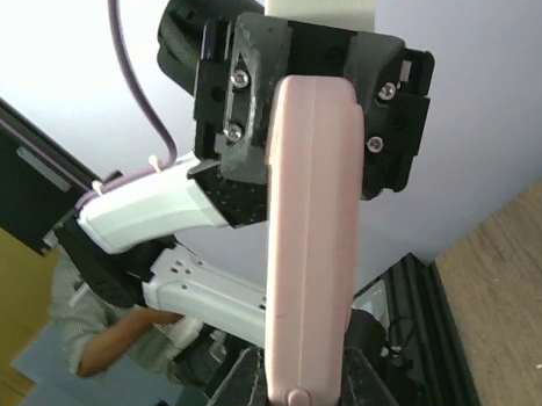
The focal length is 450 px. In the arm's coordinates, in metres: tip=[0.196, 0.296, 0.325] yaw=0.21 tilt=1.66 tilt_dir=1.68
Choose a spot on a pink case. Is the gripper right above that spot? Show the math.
Pink case: pixel (316, 144)
Where the gripper would land: below the picture
Offset right in the picture ≈ 0.038 m
Offset up in the picture ≈ -0.011 m, after correcting for the viewing angle (in raw pixels, the point is above the landing spot)
Picture right, in the arm's axes = (cos(yaw), sin(yaw)) = (cos(0.21), sin(0.21)) = (0.978, 0.208)
Picture up, in the arm's axes = (-sin(yaw), cos(yaw)) = (-0.208, 0.978)
Move = offset right · picture right + offset up · picture up = 0.038 · (0.978, 0.208) + (-0.011) · (-0.208, 0.978) = (0.039, -0.003) m
Target = tip + move = (0.196, 0.296) + (0.039, -0.003) = (0.235, 0.293) m
Length of the move = √(0.039² + (-0.003)²) = 0.039 m
Lined up (within 0.02 m)? 0.039 ≥ 0.02, so no
